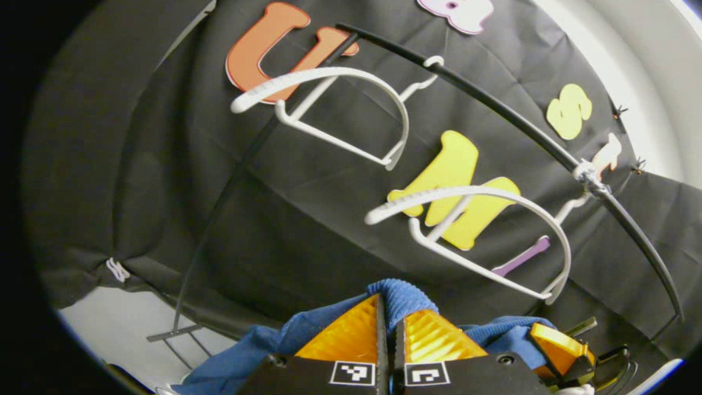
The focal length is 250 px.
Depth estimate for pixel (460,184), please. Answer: The camera is 591 millimetres from pixel (460,184).
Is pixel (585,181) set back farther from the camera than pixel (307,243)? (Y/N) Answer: N
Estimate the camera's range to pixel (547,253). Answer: Close to 692 millimetres.
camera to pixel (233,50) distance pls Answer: Close to 485 millimetres.
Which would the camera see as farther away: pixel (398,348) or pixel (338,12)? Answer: I think pixel (338,12).
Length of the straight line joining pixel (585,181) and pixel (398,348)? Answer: It's about 260 millimetres.
